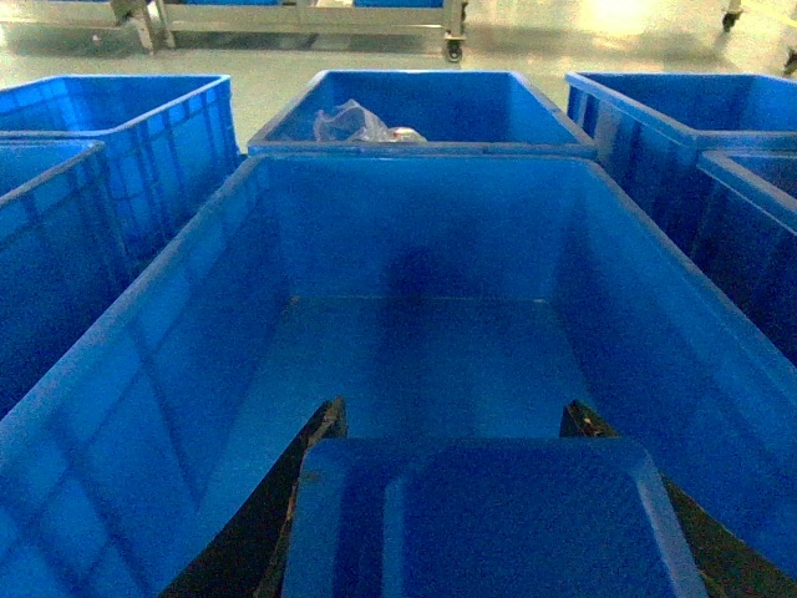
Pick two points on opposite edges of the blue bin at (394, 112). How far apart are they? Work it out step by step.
Actual size ≈ 34.0 cm
Endpoints: (282, 111), (563, 114)
Apparent size = √((563 - 282)² + (114 - 111)²) = 281 px
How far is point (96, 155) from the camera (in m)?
0.490
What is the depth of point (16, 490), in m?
0.175
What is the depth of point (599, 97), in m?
0.718
